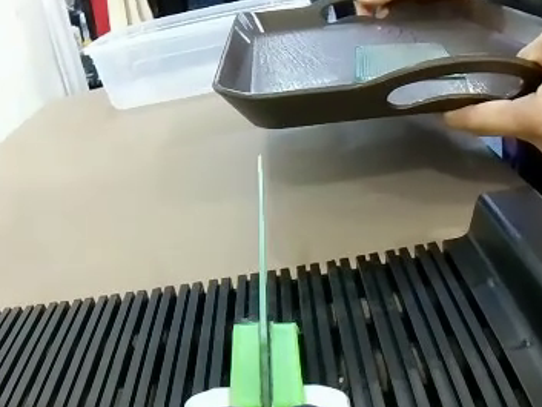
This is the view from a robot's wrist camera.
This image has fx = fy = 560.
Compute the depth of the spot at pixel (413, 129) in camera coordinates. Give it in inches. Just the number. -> 19.0
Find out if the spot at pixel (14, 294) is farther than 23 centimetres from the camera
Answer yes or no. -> Yes.
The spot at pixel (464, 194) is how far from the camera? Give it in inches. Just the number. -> 14.0
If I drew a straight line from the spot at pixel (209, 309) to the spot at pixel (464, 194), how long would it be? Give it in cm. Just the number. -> 19.0
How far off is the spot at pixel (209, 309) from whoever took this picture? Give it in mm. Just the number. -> 270
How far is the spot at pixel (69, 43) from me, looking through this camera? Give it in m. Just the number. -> 2.205
